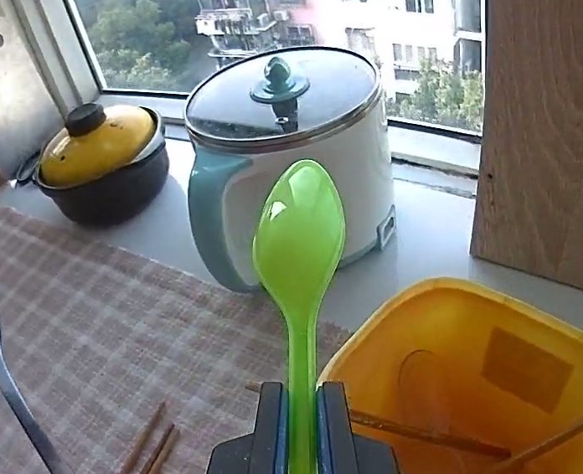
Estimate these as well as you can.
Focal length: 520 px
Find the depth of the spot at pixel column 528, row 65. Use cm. 32.3
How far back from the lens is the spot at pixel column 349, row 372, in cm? 24.1
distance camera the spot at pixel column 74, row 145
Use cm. 53.7
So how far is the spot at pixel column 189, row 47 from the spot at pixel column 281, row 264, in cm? 61.0
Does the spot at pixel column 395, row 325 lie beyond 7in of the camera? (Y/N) Y
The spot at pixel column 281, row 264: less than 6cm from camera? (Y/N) N
